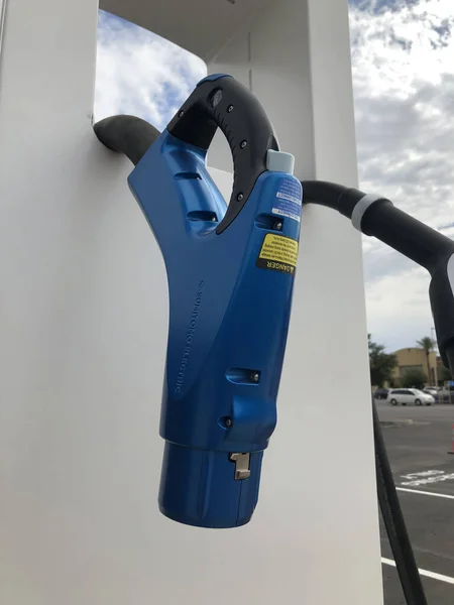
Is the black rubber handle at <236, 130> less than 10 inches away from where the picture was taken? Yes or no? no
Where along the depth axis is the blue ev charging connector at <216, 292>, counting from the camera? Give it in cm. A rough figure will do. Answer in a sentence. The blue ev charging connector at <216, 292> has a depth from the camera of 60 centimeters.
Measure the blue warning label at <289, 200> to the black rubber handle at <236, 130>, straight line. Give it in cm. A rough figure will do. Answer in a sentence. The distance of the blue warning label at <289, 200> from the black rubber handle at <236, 130> is about 6 centimeters.
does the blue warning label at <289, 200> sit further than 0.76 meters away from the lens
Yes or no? no
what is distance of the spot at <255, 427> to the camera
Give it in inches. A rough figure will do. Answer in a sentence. Looking through the camera, the spot at <255, 427> is about 24 inches away.
